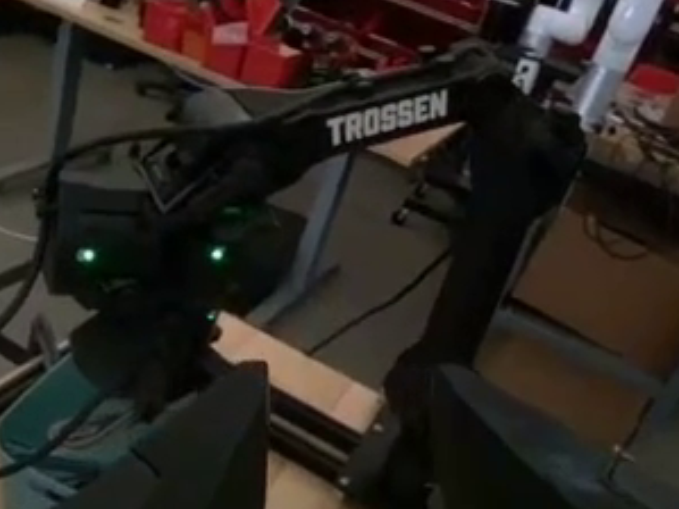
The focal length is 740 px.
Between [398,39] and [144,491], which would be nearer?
[144,491]

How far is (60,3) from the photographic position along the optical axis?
2461mm

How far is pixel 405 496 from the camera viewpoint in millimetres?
726

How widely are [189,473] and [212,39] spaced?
2.27 m

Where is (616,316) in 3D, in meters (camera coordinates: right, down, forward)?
(0.826, 0.189, 2.254)

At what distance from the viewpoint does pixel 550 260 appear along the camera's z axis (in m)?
2.26

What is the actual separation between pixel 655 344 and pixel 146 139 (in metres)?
2.10

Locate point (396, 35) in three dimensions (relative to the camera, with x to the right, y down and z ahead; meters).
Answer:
(0.322, -1.276, 4.357)

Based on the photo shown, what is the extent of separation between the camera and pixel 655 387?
2.26 meters

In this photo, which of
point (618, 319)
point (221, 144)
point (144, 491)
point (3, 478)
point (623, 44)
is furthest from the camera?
point (618, 319)

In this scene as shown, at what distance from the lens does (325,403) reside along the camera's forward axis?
0.87 metres

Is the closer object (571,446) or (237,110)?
(571,446)

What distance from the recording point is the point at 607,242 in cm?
219.5

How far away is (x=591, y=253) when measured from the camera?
2214 mm

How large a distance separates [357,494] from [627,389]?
180.2 centimetres

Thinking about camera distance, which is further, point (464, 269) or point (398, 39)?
point (398, 39)

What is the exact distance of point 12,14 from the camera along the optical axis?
14.863ft

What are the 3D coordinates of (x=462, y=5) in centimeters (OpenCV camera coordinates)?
(67.9, -139.4, 421.7)

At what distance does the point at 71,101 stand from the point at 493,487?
3236 mm

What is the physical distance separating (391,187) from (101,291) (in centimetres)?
383.7

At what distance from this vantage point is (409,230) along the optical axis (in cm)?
378.7

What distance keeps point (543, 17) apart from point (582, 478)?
222.4 centimetres

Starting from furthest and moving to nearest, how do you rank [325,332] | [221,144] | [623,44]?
[325,332]
[623,44]
[221,144]
